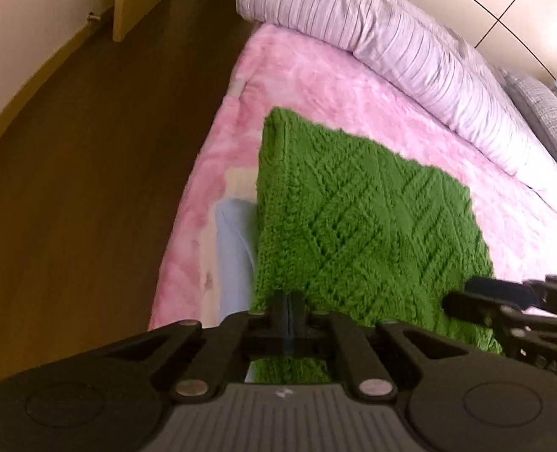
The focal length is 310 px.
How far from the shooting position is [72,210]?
0.697m

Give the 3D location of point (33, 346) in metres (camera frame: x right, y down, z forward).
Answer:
(-0.572, 0.281, 0.527)

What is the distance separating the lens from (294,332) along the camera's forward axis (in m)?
0.098

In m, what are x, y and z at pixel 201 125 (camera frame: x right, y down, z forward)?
(-0.244, -0.317, 0.933)

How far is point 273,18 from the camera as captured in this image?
0.468m

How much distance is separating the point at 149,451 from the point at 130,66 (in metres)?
1.222

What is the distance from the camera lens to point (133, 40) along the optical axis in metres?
1.016

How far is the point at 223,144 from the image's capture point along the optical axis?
32.0 cm

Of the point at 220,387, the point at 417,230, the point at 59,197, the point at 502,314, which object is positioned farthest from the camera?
the point at 59,197

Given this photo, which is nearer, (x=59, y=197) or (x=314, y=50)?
(x=314, y=50)

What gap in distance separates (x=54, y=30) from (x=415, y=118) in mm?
1202

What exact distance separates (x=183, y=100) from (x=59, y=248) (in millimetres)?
612

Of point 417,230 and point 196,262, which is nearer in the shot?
point 417,230

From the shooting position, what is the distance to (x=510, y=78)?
0.700 metres

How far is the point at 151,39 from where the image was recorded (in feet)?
3.440

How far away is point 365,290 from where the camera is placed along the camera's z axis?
15.9 centimetres

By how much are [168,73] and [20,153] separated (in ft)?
1.930

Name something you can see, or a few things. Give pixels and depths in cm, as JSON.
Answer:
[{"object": "green knitted sweater", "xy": [357, 223], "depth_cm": 17.2}, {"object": "pink bed cover", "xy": [332, 92], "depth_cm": 43.6}, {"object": "light blue garment", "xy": [233, 256], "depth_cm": 18.0}]
